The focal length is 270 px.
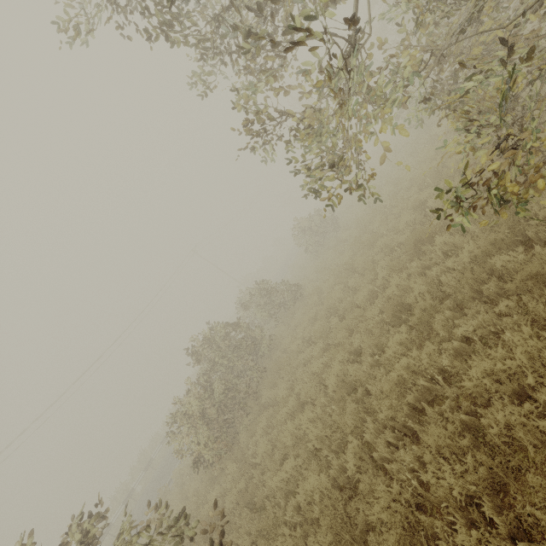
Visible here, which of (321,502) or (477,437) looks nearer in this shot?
(477,437)

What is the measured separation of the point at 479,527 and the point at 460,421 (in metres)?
1.04

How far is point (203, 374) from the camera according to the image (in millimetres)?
11531

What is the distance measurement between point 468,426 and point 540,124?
356cm

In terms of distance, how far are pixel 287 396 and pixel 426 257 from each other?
17.6ft

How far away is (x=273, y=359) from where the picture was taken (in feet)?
41.1

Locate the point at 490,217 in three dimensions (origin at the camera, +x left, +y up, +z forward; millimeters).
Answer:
(-4178, 1059, 5254)

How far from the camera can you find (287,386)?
9000 mm

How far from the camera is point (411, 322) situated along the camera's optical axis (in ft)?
16.4

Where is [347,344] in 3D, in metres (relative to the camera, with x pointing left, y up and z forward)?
(-2.01, -1.92, 7.35)

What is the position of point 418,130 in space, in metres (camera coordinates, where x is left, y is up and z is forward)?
(-8.00, 7.81, 15.02)

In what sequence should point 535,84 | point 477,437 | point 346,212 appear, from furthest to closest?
point 346,212, point 477,437, point 535,84

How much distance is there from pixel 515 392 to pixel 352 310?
5.31 m

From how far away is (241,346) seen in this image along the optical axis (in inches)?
475

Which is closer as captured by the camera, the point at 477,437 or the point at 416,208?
the point at 477,437

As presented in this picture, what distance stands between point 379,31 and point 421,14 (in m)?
25.5

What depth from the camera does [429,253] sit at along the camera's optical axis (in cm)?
658

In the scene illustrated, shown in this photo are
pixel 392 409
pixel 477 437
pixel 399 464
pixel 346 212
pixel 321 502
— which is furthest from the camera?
pixel 346 212

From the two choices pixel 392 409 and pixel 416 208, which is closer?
pixel 392 409

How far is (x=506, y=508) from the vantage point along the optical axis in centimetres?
255

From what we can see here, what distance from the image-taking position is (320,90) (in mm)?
3857

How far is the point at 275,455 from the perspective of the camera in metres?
6.86

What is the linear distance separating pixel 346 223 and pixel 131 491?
78.1ft
